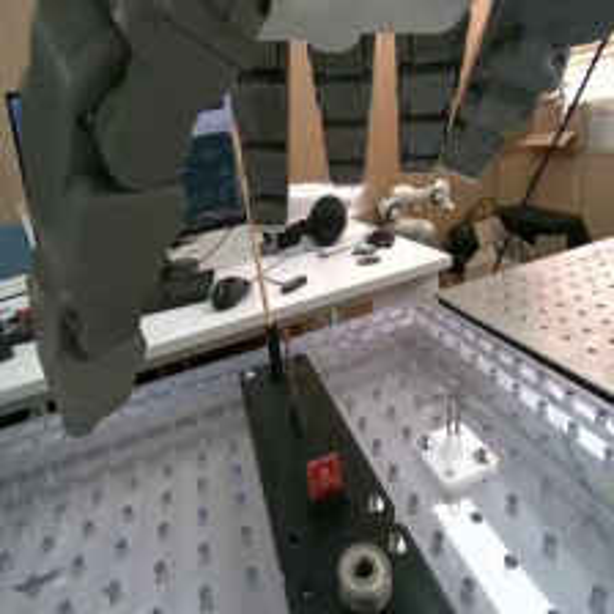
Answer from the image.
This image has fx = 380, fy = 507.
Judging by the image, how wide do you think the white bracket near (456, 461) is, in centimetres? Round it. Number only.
4
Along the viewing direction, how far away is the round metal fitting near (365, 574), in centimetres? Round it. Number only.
17
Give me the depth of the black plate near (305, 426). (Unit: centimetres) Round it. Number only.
29
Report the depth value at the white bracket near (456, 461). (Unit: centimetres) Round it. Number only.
23
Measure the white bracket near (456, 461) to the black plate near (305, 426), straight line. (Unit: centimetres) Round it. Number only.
11
